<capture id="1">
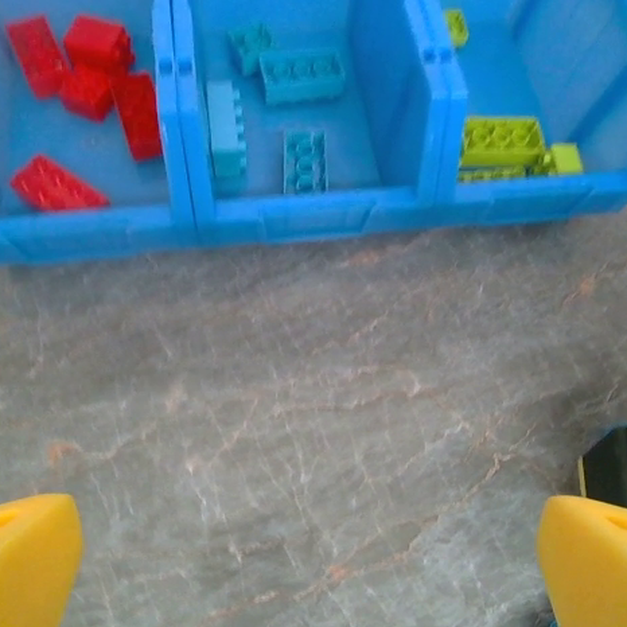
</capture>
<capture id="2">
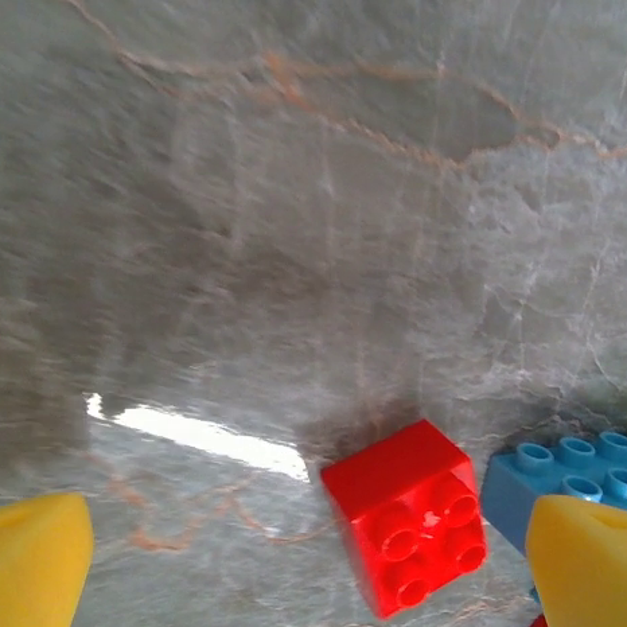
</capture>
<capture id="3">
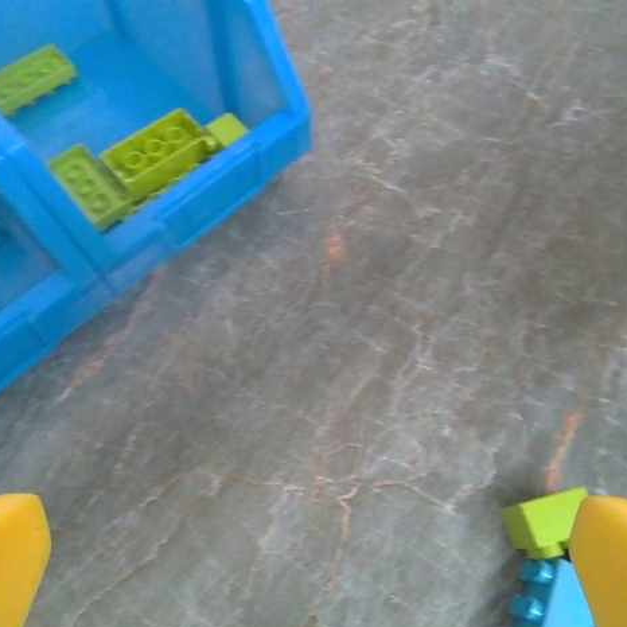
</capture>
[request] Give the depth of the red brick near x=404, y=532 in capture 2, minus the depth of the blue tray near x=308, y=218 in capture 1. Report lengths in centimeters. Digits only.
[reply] -22.2
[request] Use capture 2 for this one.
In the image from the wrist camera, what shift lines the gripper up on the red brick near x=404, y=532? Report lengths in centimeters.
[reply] right: 2.2 / down: 2.1
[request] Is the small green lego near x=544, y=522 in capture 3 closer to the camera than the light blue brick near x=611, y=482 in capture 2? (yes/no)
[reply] no
